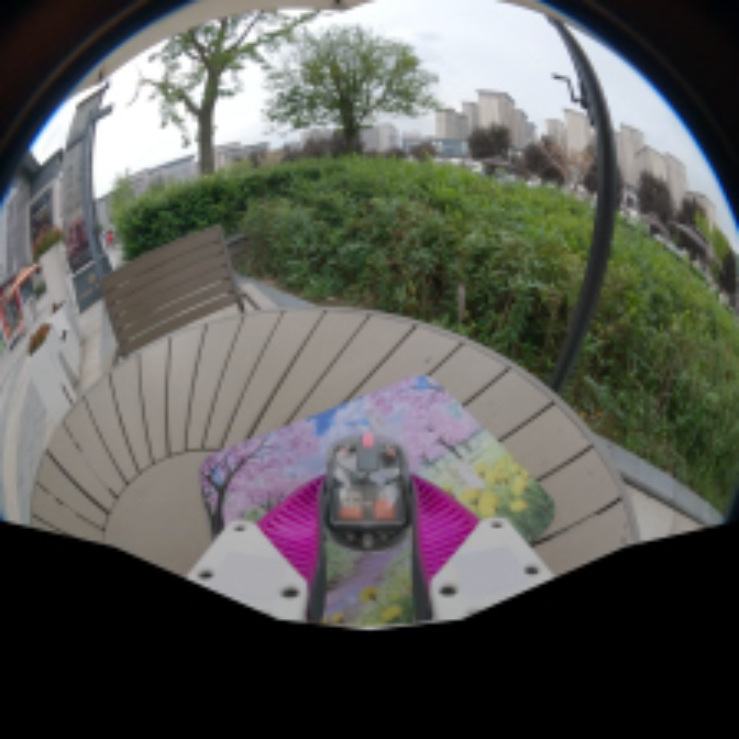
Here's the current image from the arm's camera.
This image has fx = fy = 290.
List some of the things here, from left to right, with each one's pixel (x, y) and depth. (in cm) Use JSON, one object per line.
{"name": "brown slatted chair", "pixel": [183, 282], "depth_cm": 78.5}
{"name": "floral mouse pad", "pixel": [447, 447], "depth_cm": 25.6}

